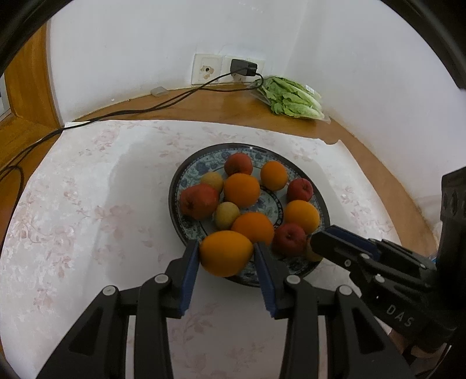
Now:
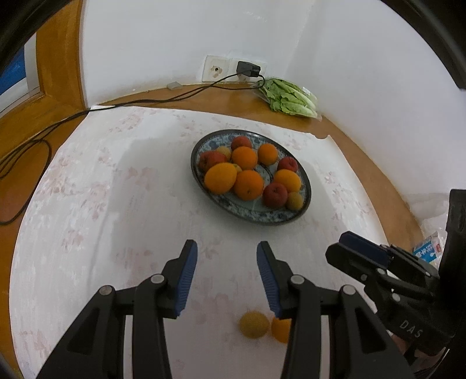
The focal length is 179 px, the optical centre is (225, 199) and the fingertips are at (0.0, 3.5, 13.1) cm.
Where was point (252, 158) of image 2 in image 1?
[253, 190]
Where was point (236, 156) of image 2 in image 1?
[231, 189]
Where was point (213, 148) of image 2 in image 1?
[201, 173]
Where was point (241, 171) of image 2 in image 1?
[239, 214]
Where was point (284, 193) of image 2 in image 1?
[300, 239]
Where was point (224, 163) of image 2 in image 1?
[216, 205]
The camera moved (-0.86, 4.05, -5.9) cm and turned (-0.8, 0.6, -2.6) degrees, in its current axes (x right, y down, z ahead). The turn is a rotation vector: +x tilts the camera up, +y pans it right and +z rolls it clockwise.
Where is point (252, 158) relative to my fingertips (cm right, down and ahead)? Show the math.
Same point in image 1: (253, 190)
Lens distortion: small
With the camera's turn undone = (253, 190) rotated by (0.8, -0.6, 2.6) degrees = (252, 189)
Parallax in y = 189 - 158 = 31 px
Pixels from centre = 189 - 199 = -10 px
Depth = (focal length * move down - pixels from centre * move ahead) / parallax = (179 * 4.05 - (-10) * (-5.9)) / 31 = (724.95 - 59) / 31 = 665.95 / 31 = 21.5 cm
Right of the camera ≈ 3.3 cm
Down from the camera ≈ -5.1 cm
From the fingertips = (right, down, depth) - fingertips = (3.3, -5.1, 21.5) - (0.0, 3.5, 13.1) = (3.3, -8.6, 8.4) cm
Would the fingertips close on that exact spot? no
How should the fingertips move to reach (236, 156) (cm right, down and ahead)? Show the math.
Same point in image 1: (231, 189)
Lens distortion: small
With the camera's turn undone = (231, 189) rotated by (0.8, -0.6, 2.6) degrees = (230, 187)
Parallax in y = 187 - 156 = 31 px
Pixels from centre = 187 - 199 = -12 px
Depth = (focal length * move down - pixels from centre * move ahead) / parallax = (179 * 4.05 - (-12) * (-5.9)) / 31 = (724.95 - 70.8) / 31 = 654.15 / 31 = 21.1 cm
Right of the camera = (x - centre x) * depth / focal length = (236 - 225) * 21.1 / 179 = 1.3 cm
Down from the camera = (y - centre y) * depth / focal length = (156 - 199) * 21.1 / 179 = -5.1 cm
From the fingertips = (right, down, depth) - fingertips = (1.3, -5.1, 21.1) - (0.0, 3.5, 13.1) = (1.3, -8.6, 8.0) cm
Would the fingertips close on that exact spot? no
